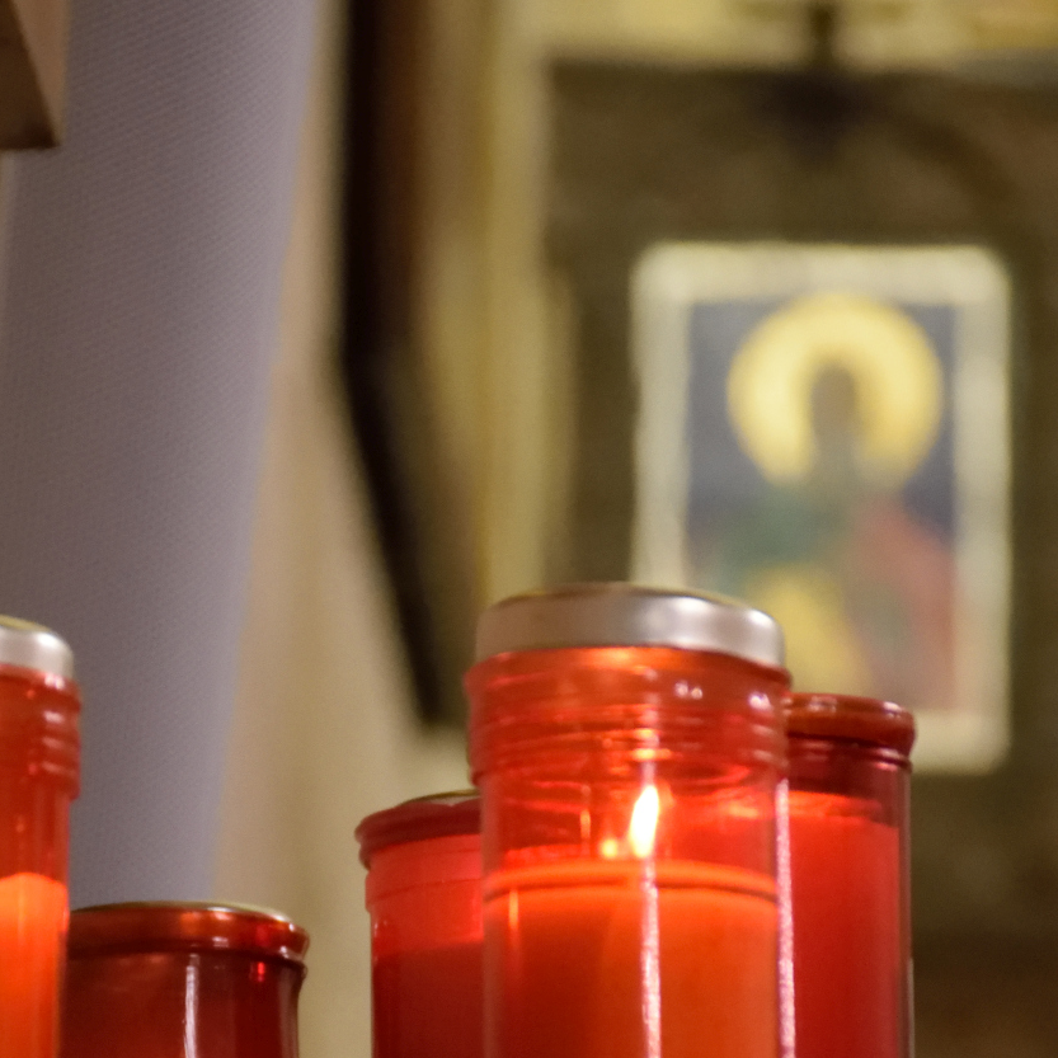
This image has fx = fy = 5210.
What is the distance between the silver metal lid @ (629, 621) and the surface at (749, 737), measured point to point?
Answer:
The real-world distance between the silver metal lid @ (629, 621) and the surface at (749, 737) is approximately 1.4 in.
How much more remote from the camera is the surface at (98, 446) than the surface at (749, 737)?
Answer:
The range offset of the surface at (98, 446) beyond the surface at (749, 737) is 21.3 in.
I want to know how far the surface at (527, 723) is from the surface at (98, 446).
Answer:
Measured point to point, the surface at (527, 723) and the surface at (98, 446) are 22.4 in apart.
